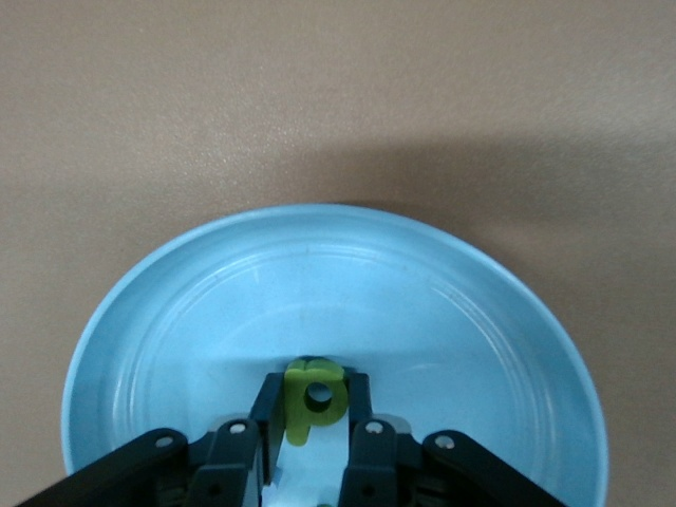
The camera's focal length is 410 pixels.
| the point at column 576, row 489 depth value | 14.7 centimeters |
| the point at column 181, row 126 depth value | 15.3 centimeters |
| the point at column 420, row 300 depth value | 15.2 centimeters |
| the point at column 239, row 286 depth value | 15.7 centimeters |
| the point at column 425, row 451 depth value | 11.0 centimeters |
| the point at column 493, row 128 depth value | 14.4 centimeters |
